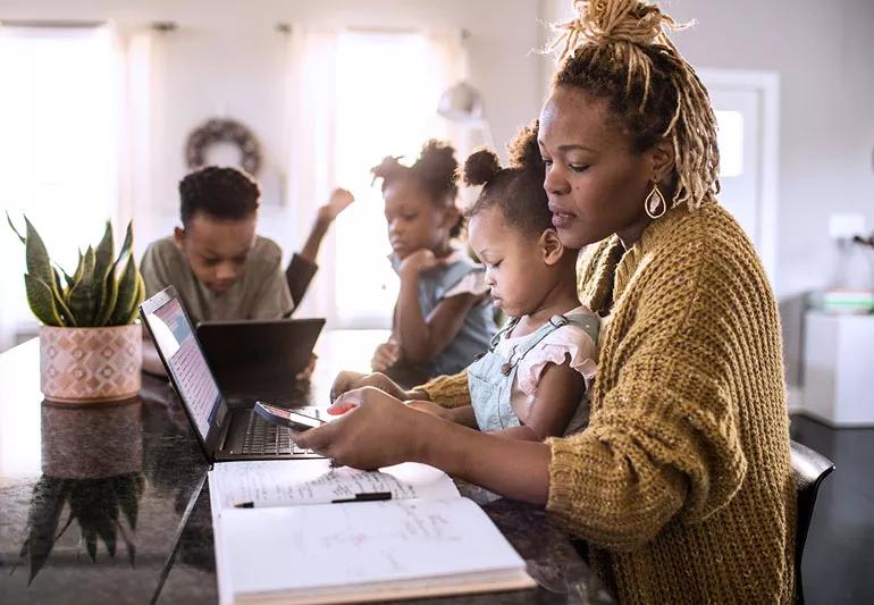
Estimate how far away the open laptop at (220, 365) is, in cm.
129.8
